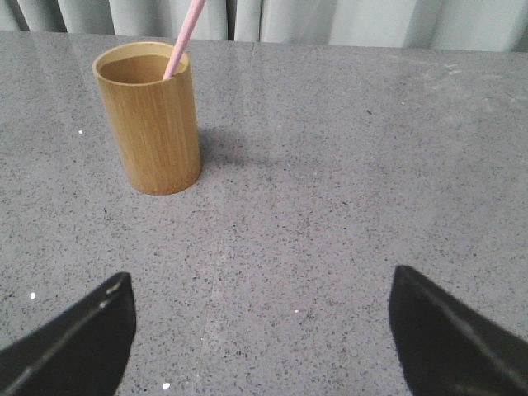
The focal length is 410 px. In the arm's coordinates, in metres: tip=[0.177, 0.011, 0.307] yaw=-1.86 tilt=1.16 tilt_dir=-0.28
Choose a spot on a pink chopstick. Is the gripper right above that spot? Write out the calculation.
Pink chopstick: pixel (178, 49)
Where the gripper would land: below the image
Gap right in the image ≈ -0.067 m
Gap up in the image ≈ 0.243 m
Image right, in the arm's axes = (cos(yaw), sin(yaw)) = (cos(-1.86), sin(-1.86)) = (-0.285, -0.958)
Image up, in the arm's axes = (-sin(yaw), cos(yaw)) = (0.958, -0.285)
Move = gap right × image right + gap up × image up = -0.067 × (-0.285, -0.958) + 0.243 × (0.958, -0.285) = (0.252, -0.005) m
New position = tip + move = (0.177, 0.011) + (0.252, -0.005) = (0.429, 0.006) m
Distance to move = √(0.252² + (-0.005)²) = 0.252 m
Lined up (within 0.02 m)? 0.252 ≥ 0.02, so no
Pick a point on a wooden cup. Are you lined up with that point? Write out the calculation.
Wooden cup: pixel (151, 111)
Where the gripper would land: below the image
Gap right in the image ≈ -0.098 m
Gap up in the image ≈ 0.233 m
Image right, in the arm's axes = (cos(yaw), sin(yaw)) = (cos(-1.86), sin(-1.86)) = (-0.285, -0.958)
Image up, in the arm's axes = (-sin(yaw), cos(yaw)) = (0.958, -0.285)
Move = gap right × image right + gap up × image up = -0.098 × (-0.285, -0.958) + 0.233 × (0.958, -0.285) = (0.251, 0.027) m
New position = tip + move = (0.177, 0.011) + (0.251, 0.027) = (0.428, 0.038) m
Distance to move = √(0.251² + 0.027²) = 0.252 m
Lined up (within 0.02 m)? 0.252 ≥ 0.02, so no
